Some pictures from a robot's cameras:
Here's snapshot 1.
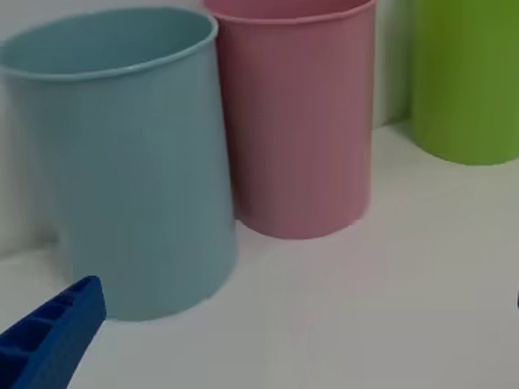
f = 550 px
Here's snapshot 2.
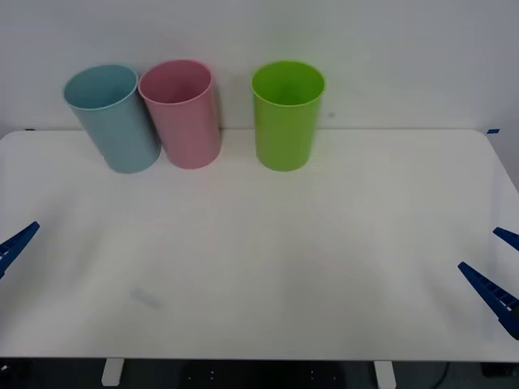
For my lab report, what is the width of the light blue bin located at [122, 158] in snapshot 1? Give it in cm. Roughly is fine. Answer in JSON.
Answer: {"estimate_cm": 15}
